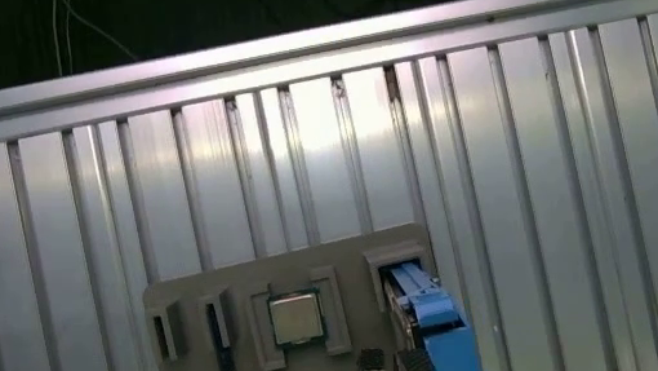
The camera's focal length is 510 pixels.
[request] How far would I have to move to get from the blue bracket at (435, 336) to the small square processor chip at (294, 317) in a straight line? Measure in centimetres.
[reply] Approx. 16 centimeters
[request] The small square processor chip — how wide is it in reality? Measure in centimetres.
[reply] Approx. 3 centimeters
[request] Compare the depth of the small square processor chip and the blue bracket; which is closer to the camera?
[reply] The blue bracket
